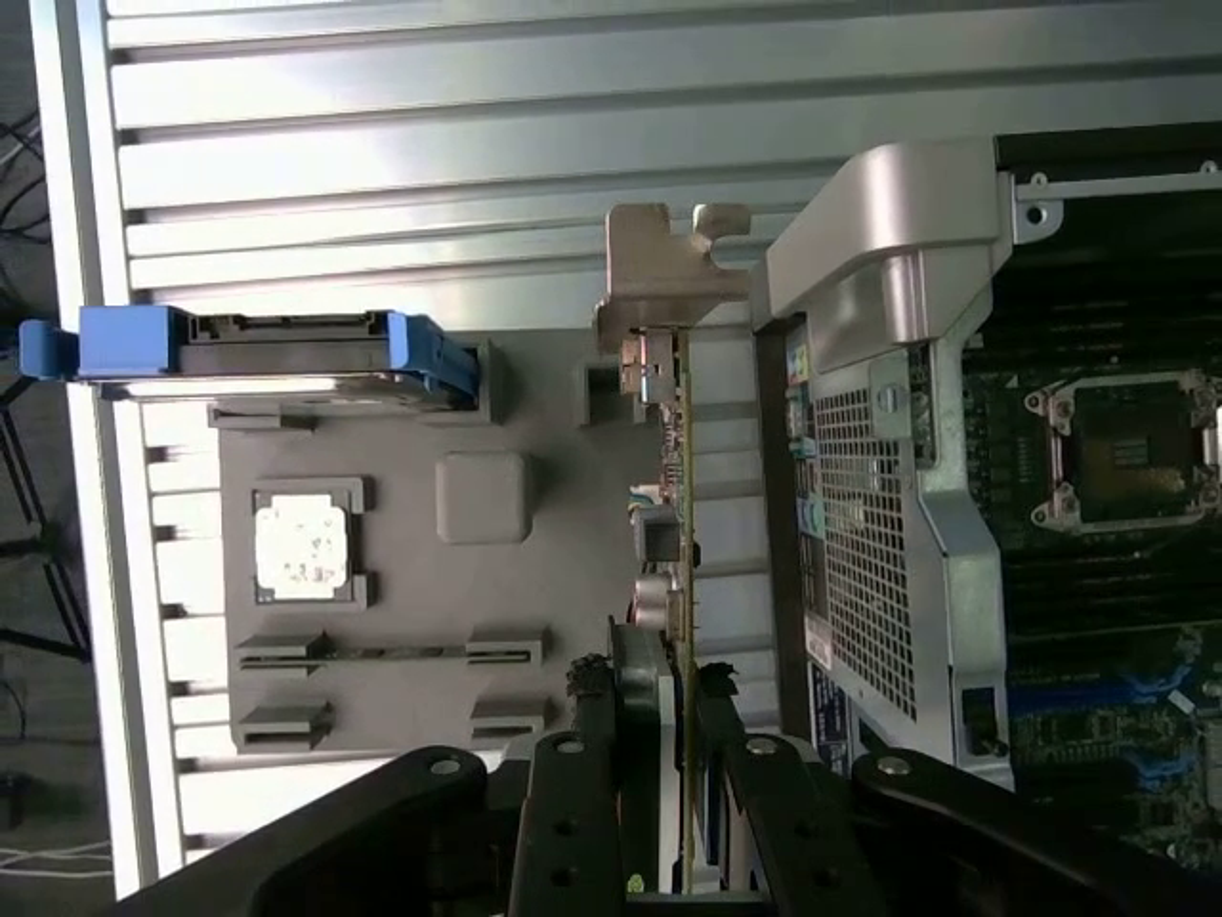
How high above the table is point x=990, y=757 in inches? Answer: 6.5 inches
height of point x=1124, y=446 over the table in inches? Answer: 0.6 inches
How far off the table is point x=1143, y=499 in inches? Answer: 0.6 inches
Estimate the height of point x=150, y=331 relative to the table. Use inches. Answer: 6.3 inches
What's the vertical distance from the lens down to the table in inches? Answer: 14.9 inches
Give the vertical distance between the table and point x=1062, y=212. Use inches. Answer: 6.4 inches
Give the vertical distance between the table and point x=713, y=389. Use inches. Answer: 0.0 inches
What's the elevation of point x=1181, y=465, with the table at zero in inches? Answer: 0.6 inches
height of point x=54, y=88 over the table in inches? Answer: 0.0 inches
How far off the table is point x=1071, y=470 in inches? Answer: 0.7 inches
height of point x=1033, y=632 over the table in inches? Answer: 0.7 inches
